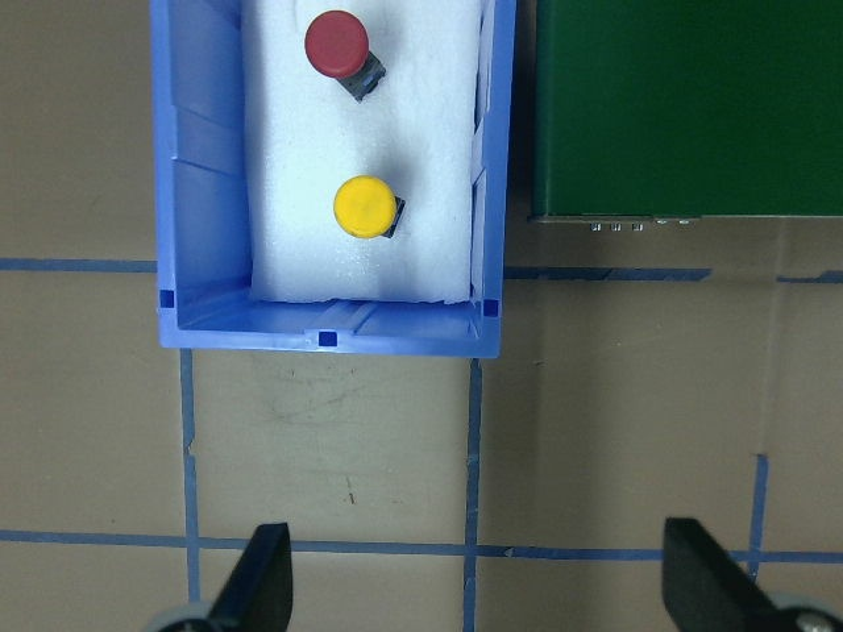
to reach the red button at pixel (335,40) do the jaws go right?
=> no
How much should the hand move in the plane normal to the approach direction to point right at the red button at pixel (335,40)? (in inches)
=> left 2.7 in, up 7.8 in
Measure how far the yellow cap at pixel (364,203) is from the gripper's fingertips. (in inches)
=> 10.1 in
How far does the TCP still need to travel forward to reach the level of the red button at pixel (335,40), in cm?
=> 22.7 cm
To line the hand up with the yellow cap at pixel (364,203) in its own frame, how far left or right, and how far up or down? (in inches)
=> left 2.0 in, up 4.1 in
